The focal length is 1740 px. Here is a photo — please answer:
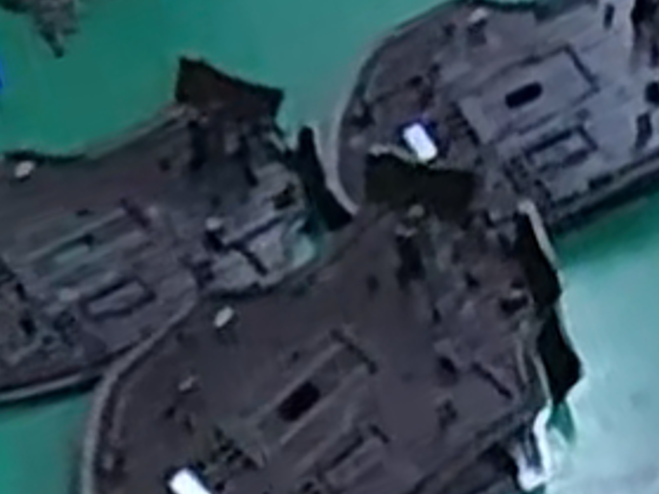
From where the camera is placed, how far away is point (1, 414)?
1.338 feet

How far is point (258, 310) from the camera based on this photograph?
1.315 ft

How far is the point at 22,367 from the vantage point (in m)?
0.415

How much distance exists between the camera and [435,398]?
1.253ft

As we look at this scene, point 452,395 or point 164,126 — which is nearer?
point 452,395

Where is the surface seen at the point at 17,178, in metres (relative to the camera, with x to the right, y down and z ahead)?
(-0.079, -0.017, 0.454)

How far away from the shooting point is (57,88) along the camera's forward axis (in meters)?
0.473

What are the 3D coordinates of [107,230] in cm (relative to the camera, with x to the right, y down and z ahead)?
(-5.5, -0.4, 44.0)

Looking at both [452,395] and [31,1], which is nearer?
[452,395]

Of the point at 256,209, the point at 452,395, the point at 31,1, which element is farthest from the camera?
the point at 31,1

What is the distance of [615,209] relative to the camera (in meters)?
0.434

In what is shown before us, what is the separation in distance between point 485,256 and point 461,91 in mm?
73

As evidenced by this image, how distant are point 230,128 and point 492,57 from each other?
0.071m

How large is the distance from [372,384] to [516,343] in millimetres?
33

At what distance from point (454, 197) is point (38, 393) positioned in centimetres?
10.6

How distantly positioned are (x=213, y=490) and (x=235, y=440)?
0.039 ft

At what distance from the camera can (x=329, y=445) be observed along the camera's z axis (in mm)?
381

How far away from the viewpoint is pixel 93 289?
16.82 inches

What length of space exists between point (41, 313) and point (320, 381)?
7.6 cm

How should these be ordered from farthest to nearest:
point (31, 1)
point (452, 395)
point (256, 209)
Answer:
point (31, 1) > point (256, 209) > point (452, 395)

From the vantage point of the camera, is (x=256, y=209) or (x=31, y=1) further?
(x=31, y=1)

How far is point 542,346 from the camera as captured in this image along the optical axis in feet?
1.275

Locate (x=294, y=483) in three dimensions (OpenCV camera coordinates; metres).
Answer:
(-0.008, 0.051, 0.379)
